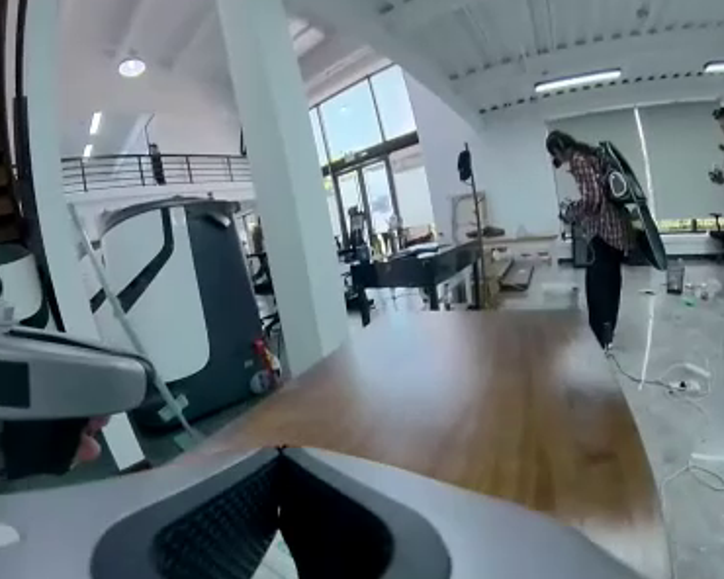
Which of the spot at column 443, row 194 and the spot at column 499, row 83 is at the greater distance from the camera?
the spot at column 443, row 194
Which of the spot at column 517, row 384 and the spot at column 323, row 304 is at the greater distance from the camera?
the spot at column 323, row 304
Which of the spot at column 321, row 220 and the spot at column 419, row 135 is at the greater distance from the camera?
the spot at column 419, row 135
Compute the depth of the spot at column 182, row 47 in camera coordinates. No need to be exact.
425 cm
